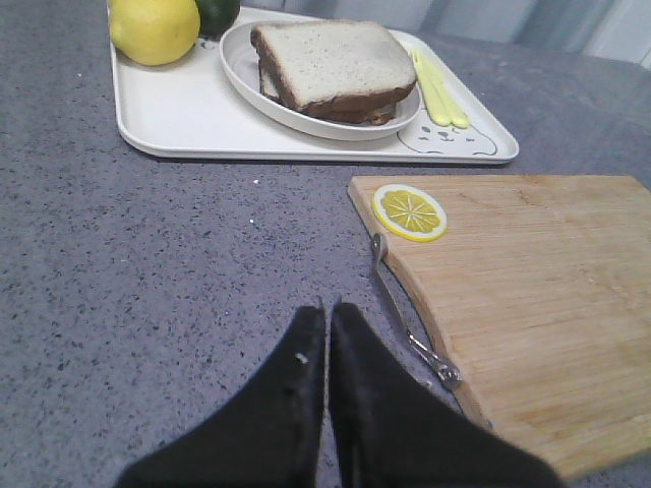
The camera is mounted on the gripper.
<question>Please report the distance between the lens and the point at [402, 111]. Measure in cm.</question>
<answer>49.3</answer>
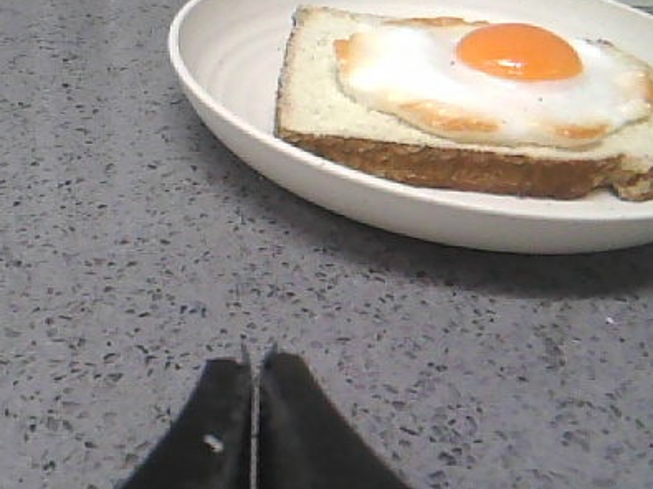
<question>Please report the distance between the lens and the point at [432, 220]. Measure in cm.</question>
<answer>21.0</answer>
